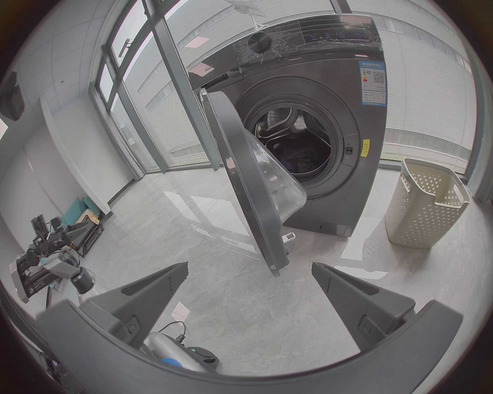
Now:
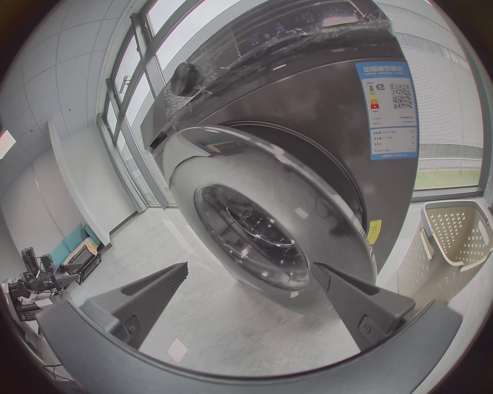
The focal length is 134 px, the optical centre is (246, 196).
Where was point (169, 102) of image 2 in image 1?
[239, 54]
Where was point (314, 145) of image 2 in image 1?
[335, 94]
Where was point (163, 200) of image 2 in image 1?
[163, 164]
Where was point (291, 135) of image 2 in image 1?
[324, 88]
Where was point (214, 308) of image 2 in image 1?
[233, 244]
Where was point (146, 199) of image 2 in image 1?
[142, 165]
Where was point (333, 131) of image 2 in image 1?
[345, 89]
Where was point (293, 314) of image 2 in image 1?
[304, 241]
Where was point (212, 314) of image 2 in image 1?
[233, 249]
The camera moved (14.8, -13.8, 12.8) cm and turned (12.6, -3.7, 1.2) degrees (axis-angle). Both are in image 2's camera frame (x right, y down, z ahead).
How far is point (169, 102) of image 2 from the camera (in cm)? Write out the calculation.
Match in image 1: (239, 54)
Lens distortion: too large to triangulate
Depth ≈ 20.8 cm
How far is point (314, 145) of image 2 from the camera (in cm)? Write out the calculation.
Match in image 1: (335, 94)
Lens distortion: too large to triangulate
Depth ≈ 15.0 cm
